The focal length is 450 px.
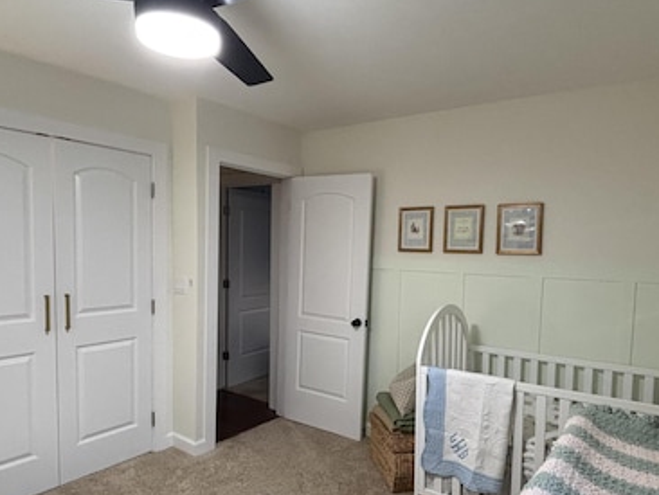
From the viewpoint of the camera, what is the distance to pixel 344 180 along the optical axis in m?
3.28

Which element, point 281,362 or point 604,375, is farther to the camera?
point 281,362

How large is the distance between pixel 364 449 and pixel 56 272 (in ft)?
7.21

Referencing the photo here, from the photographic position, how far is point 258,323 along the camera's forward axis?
15.8ft

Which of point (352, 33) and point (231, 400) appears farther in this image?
point (231, 400)

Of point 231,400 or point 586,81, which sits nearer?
point 586,81

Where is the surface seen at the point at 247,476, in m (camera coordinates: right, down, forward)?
(-0.48, 1.39, 2.61)

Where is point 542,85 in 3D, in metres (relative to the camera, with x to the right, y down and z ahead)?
(1.19, -0.88, 2.47)

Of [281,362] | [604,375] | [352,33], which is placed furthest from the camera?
[281,362]

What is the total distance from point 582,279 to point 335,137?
2.02 m

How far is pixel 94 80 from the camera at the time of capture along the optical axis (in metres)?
2.69

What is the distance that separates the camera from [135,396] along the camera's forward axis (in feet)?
9.43

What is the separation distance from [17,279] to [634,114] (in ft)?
11.0

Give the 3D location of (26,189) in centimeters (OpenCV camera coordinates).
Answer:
(-155, -28, 243)

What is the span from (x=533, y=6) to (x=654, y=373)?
1.86 metres

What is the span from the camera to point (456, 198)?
2.94m

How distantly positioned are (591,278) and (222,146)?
2.41 metres

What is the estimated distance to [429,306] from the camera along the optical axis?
3.02 metres

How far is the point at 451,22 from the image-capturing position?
1.85 metres

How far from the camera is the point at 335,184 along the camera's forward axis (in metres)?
3.33

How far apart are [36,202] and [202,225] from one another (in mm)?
865

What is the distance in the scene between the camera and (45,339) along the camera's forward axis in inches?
98.0

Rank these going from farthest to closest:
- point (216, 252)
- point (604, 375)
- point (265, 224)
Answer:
point (265, 224), point (216, 252), point (604, 375)
